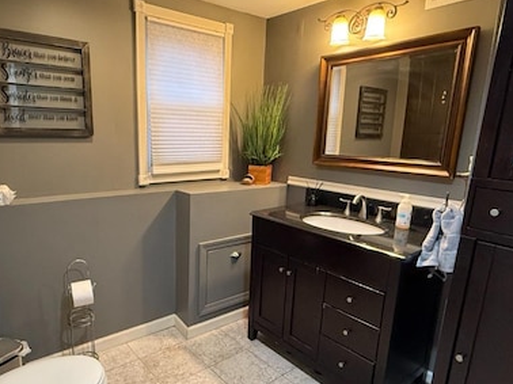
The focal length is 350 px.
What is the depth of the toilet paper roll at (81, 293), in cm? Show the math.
Opposite edges: (82, 280), (82, 308)
Actual size ≈ 15.7 cm
Size in the image = 308 − 280 = 28 px
Depth = focal length × actual size / size in the image = 350 × 15.7 / 28 = 196.2 cm
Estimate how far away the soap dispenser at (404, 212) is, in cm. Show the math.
Opposite edges: (406, 195), (401, 229)
Actual size ≈ 18.9 cm
Size in the image = √((406 − 401)² + (229 − 195)²) = 34 px
Depth = focal length × actual size / size in the image = 350 × 18.9 / 34 = 194.6 cm
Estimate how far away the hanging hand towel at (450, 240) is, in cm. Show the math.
Opposite edges: (453, 207), (446, 273)
Actual size ≈ 26.3 cm
Size in the image = √((453 − 446)² + (273 − 207)²) = 66 px
Depth = focal length × actual size / size in the image = 350 × 26.3 / 66 = 139.5 cm
